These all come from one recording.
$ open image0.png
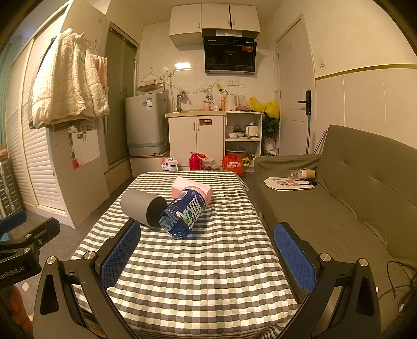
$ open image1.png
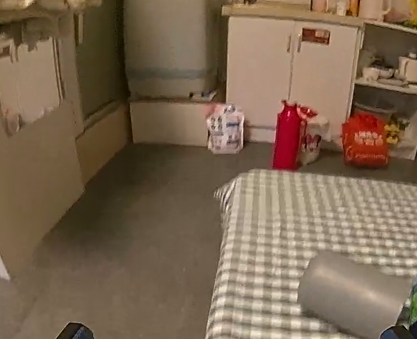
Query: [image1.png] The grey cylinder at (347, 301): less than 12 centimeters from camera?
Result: No.
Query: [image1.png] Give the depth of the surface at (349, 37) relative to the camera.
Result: 168 centimeters.
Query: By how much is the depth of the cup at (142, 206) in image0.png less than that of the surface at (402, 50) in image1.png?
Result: 152 centimeters.
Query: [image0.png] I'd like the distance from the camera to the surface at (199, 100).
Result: 218 centimeters.
